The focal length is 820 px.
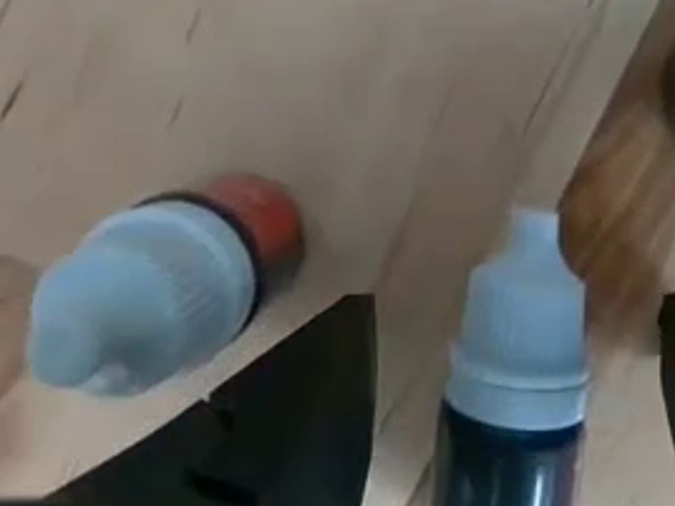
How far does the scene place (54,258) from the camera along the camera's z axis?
12.1 centimetres

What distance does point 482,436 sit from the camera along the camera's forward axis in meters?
0.098

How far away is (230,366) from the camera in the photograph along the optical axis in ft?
0.393

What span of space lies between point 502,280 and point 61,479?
0.237 ft

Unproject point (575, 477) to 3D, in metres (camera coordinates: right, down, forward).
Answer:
(0.030, 0.028, 0.102)

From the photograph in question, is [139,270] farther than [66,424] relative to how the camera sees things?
No

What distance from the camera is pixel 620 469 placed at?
4.45 inches

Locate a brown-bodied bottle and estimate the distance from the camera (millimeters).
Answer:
(154, 290), 80 millimeters

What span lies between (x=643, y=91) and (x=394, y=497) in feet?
0.219

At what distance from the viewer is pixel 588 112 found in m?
0.105

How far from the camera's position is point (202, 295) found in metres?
0.083

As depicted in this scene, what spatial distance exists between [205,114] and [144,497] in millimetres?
63

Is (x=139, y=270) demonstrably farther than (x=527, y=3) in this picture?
No

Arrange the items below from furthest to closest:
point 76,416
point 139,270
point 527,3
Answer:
point 76,416
point 527,3
point 139,270

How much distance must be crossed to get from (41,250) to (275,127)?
0.038 m

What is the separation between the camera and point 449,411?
0.103 meters

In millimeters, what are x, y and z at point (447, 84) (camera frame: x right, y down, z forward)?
(15, -23, 107)

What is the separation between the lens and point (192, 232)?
87 millimetres
